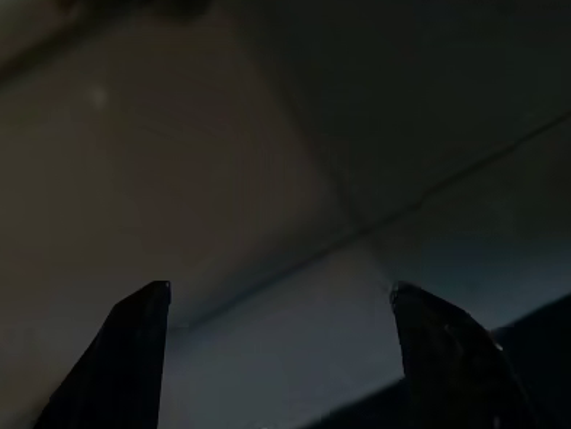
Distance of the spot at column 284, row 291 from the lens (centimeters)?
68.2 cm
From the camera's point of view, is the spot at column 212, row 90 or the spot at column 313, row 419 farther away?
the spot at column 212, row 90
how far between the spot at column 284, row 291 and the spot at column 212, row 90
Give it in centimeters.
30.1 cm
is the spot at column 384, row 271 more distant from the lens than the spot at column 131, row 127
(yes/no)
no
